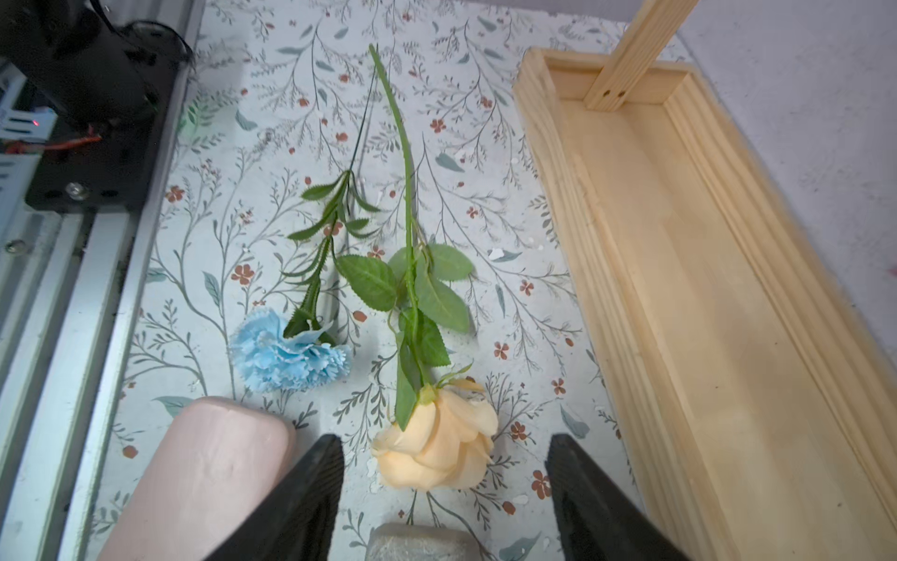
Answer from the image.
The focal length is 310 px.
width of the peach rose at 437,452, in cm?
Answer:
7.0
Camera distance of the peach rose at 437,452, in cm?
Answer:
17.7
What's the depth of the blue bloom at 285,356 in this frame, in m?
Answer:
0.182
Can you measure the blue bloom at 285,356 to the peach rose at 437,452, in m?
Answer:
0.102
